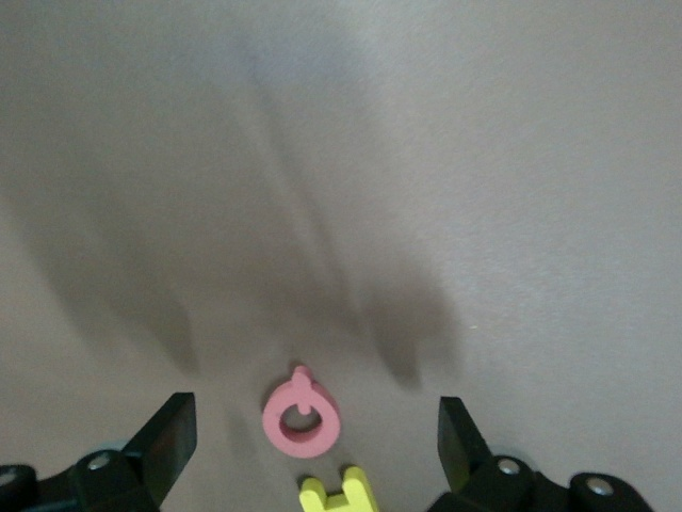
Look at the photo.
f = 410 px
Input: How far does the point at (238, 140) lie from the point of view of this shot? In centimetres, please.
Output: 16.0
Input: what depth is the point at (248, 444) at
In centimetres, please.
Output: 18.3
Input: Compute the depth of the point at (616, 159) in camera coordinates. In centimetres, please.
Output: 15.2
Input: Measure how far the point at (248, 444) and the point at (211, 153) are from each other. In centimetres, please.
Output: 12.6
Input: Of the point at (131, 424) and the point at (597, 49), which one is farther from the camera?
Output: point at (131, 424)
